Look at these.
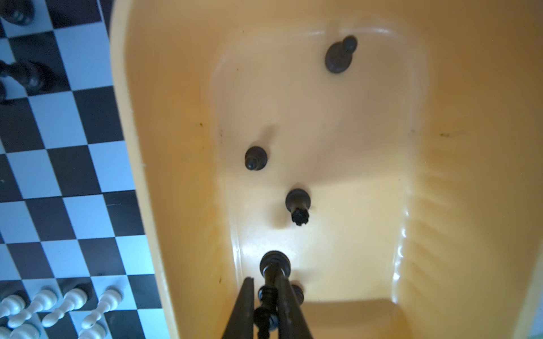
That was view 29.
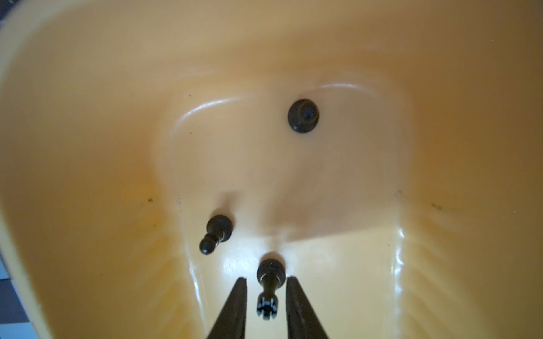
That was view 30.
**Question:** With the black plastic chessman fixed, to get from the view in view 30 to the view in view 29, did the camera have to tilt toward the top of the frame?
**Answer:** No.

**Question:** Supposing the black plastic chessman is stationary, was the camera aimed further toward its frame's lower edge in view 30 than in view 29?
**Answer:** No.

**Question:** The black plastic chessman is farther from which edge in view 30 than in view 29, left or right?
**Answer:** Right.

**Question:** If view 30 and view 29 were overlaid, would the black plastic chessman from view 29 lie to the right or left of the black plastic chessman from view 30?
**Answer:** Right.

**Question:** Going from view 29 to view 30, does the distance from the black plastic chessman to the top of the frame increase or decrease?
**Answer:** Increase.

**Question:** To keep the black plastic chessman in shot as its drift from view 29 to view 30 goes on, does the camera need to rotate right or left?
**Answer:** Left.

